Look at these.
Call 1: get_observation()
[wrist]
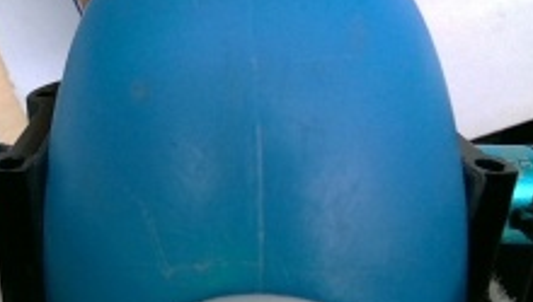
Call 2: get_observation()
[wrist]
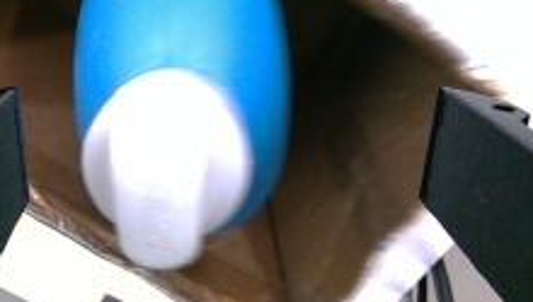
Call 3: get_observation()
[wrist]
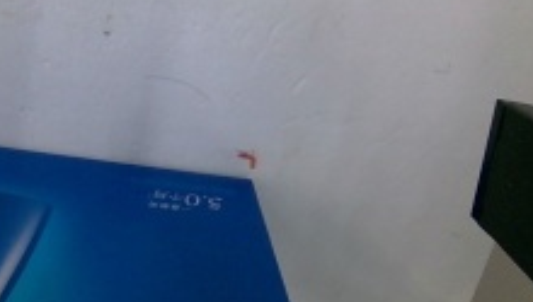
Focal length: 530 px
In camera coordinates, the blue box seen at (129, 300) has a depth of one hundred seventy-one millimetres.
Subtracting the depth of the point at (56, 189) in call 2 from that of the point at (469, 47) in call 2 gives one hundred fifty-seven millimetres.
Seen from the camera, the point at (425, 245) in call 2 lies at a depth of three hundred fifty-five millimetres.
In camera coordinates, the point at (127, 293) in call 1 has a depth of sixty-seven millimetres.
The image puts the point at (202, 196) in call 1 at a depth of sixty-seven millimetres.
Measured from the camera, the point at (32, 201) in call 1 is seventy-seven millimetres away.
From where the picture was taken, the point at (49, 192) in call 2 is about one hundred forty-four millimetres away.
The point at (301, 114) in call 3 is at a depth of two hundred sixty-three millimetres.
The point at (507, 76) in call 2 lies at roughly three hundred thirteen millimetres from the camera.
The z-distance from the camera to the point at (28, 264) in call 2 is three hundred forty-three millimetres.
